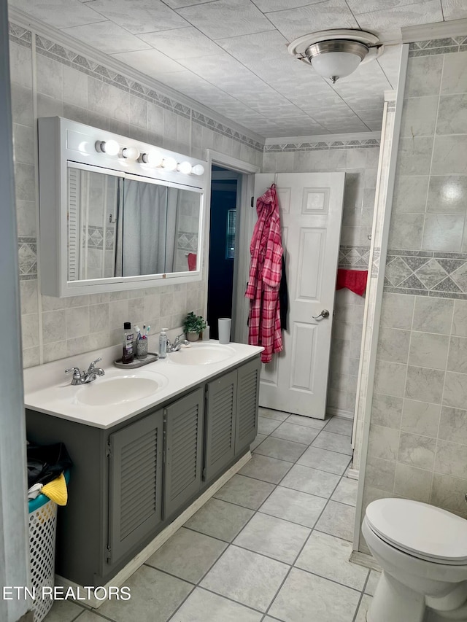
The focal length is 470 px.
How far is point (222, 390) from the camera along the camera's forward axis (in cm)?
273

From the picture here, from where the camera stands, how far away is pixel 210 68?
2414mm

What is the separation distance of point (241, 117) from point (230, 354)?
1708 mm

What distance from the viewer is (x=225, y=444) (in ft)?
9.36

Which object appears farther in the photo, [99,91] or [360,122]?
[360,122]

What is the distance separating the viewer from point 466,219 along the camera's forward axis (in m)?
1.92

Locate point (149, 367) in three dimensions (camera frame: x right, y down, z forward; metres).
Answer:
(-0.46, 0.31, 2.63)

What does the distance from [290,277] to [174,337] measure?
1311mm

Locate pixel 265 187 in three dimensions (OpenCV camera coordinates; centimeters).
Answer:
(27, -104, 400)

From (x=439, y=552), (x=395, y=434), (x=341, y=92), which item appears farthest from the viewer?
(x=341, y=92)

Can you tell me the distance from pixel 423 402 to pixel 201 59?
1.91 meters

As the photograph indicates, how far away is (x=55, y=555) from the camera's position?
2.01 meters

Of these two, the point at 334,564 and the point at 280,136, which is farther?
the point at 280,136

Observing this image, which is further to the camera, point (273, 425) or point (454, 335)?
point (273, 425)

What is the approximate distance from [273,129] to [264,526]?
2870 mm

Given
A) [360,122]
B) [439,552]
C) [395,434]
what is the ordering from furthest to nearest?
1. [360,122]
2. [395,434]
3. [439,552]

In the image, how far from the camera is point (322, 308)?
3.90 meters

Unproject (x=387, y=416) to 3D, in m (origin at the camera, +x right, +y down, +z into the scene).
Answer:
(0.70, 0.48, 2.17)

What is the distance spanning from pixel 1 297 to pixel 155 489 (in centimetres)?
191

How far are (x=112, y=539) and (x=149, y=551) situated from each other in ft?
1.28

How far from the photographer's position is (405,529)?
6.06 ft

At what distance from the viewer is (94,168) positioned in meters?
2.22

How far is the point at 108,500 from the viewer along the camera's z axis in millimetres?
1928
